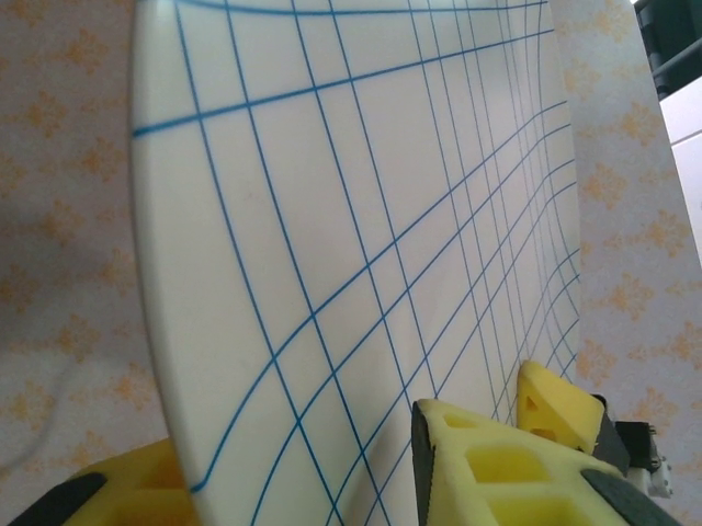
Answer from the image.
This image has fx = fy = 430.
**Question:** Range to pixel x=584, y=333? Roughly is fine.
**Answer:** It's roughly 0.53 m from the lens.

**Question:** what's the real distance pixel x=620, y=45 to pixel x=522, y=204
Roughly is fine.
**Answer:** 0.54 m

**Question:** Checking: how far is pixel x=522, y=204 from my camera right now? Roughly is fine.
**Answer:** Looks like 0.18 m.

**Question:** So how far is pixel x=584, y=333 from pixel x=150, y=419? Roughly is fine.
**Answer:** roughly 0.54 m

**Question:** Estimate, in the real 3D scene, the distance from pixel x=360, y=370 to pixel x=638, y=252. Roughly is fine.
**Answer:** About 0.58 m apart.

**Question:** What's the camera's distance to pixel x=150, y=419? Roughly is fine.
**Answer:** About 0.52 m from the camera.

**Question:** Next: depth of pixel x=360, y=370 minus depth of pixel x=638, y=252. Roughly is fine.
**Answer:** I'd say -0.45 m.

